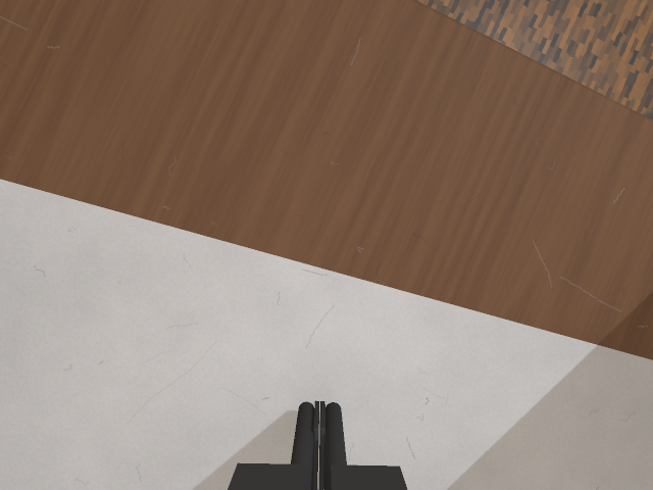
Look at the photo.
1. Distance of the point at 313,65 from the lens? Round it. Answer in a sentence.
The depth of the point at 313,65 is 14 cm.
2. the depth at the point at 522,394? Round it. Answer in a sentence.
The camera sees the point at 522,394 at a depth of 15 cm.
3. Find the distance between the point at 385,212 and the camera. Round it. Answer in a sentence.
Seen from the camera, the point at 385,212 lies at a depth of 14 cm.
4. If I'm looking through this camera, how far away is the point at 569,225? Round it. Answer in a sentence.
The point at 569,225 is at a depth of 15 cm.
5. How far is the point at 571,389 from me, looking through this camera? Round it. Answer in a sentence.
The camera depth at the point at 571,389 is 15 cm.
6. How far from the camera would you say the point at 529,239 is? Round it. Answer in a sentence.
The distance between the lens and the point at 529,239 is 15 cm.
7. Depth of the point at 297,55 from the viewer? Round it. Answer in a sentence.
The point at 297,55 appears at a camera distance of 14 cm.
